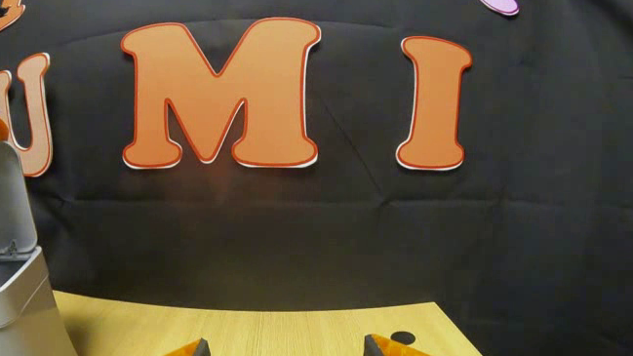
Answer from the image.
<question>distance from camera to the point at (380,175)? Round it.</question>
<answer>0.57 meters</answer>
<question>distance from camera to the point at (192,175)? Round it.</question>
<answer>0.52 meters</answer>
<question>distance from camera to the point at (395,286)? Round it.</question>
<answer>0.63 meters</answer>
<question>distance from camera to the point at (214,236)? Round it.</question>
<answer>0.56 meters</answer>
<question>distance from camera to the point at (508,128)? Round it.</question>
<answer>0.58 meters</answer>
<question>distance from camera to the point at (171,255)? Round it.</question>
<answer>0.55 meters</answer>
